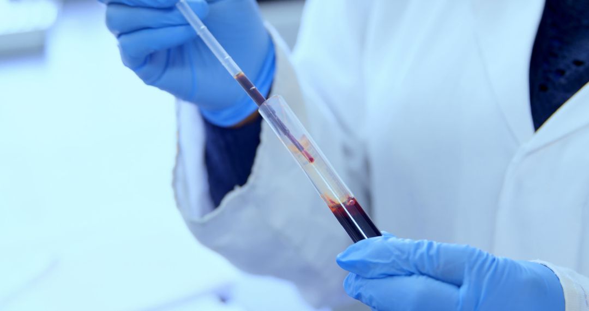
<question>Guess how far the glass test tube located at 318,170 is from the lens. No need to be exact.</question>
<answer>It's 50 cm away.</answer>
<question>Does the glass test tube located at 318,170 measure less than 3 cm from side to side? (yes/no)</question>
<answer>Yes</answer>
